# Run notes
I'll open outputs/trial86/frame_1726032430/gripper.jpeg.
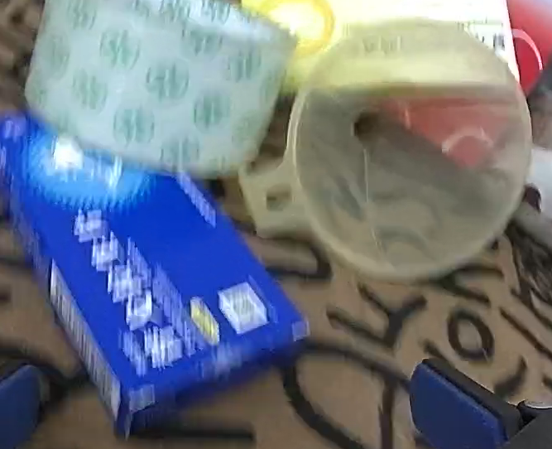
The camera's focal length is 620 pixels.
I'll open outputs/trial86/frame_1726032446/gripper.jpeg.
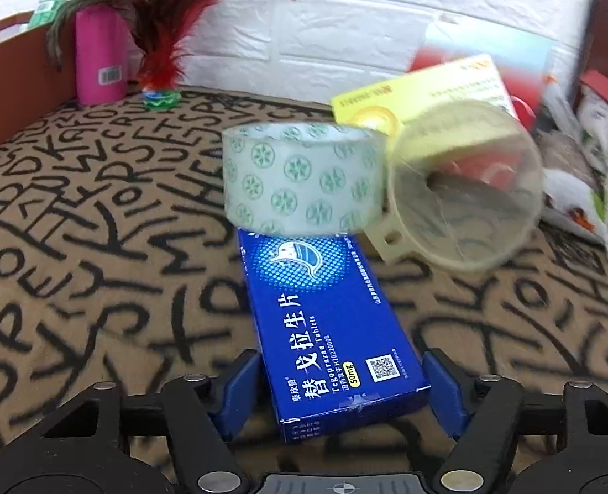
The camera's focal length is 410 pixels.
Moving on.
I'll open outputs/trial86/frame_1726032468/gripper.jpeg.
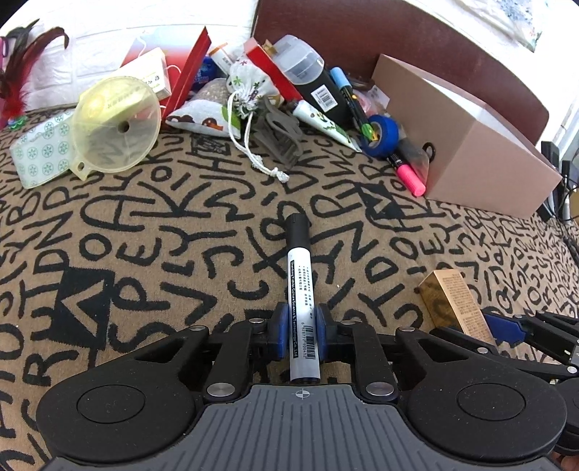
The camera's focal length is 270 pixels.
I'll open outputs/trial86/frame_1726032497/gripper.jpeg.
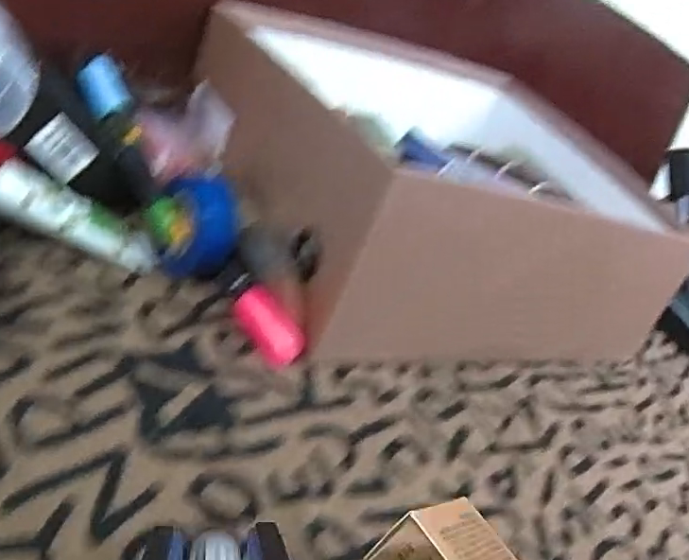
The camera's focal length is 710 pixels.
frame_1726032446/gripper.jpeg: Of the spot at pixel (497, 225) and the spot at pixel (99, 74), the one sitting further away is the spot at pixel (99, 74).
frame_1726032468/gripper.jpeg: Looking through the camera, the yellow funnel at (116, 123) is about 20.7 cm away.
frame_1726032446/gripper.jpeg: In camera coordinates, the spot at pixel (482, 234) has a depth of 21.7 cm.
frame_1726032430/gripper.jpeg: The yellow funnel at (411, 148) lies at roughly 24.0 cm from the camera.
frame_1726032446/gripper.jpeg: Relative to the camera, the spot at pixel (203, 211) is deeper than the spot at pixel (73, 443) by 18.2 cm.
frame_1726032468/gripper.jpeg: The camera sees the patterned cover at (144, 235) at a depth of 17.2 cm.
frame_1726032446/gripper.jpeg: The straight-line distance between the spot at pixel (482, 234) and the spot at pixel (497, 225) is 1.0 cm.
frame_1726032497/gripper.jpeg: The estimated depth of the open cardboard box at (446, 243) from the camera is 35.3 cm.
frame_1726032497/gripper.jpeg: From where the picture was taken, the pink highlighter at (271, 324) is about 36.2 cm away.
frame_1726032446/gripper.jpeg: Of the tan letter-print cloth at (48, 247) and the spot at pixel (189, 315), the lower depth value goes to the spot at pixel (189, 315).
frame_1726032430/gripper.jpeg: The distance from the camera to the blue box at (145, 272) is 16.2 cm.
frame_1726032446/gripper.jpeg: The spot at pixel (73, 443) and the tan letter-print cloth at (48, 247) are 18.7 cm apart.
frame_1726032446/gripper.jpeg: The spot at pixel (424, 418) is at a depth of 14.5 cm.
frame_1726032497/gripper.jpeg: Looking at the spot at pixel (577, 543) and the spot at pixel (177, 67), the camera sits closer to the spot at pixel (577, 543).
